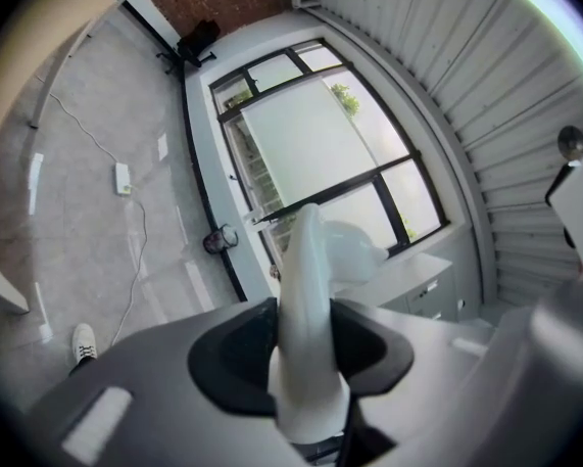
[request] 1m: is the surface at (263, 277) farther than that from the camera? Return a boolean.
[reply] true
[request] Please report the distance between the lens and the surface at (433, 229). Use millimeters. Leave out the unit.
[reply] 1370
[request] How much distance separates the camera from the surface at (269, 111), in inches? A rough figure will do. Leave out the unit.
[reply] 67
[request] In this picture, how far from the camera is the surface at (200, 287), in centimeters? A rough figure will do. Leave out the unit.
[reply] 113
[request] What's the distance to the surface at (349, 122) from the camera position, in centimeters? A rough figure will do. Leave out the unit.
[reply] 154
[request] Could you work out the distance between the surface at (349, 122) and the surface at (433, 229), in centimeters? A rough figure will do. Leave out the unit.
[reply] 161
